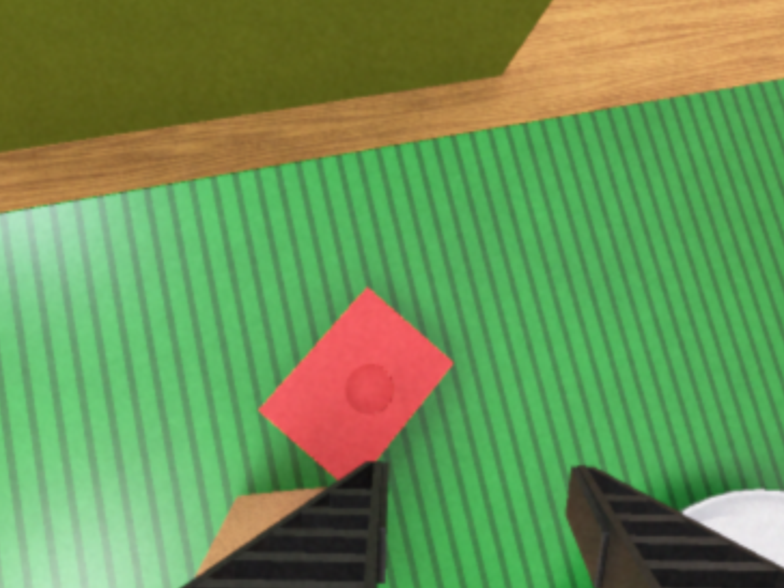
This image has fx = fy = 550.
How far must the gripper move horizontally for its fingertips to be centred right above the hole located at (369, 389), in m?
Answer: 0.011 m
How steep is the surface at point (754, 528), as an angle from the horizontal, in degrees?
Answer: 1°
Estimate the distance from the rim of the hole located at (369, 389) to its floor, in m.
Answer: 0.006 m
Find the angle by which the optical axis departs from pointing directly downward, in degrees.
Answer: 11°
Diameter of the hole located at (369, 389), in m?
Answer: 0.032 m
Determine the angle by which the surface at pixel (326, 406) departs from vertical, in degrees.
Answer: 90°
